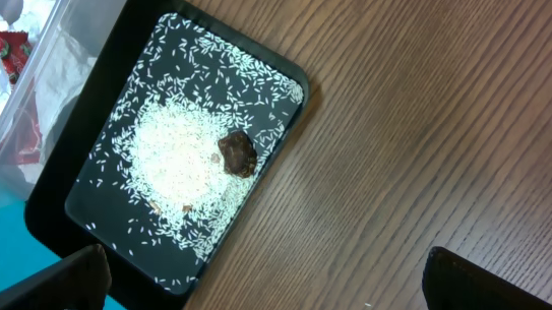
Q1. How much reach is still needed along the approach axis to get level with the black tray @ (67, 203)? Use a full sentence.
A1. The black tray @ (67, 203) lies ahead of the gripper tips, along the gripper axis, by 9 inches.

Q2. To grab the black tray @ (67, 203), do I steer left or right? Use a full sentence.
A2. Relative to the gripper, the black tray @ (67, 203) is on the left.

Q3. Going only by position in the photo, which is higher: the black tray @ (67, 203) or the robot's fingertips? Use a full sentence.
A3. The black tray @ (67, 203) is higher in the photo.

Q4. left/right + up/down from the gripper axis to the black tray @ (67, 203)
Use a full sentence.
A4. The alignment correction needed for the black tray @ (67, 203) in the gripper frame is 9 inches to the left and 5 inches down.

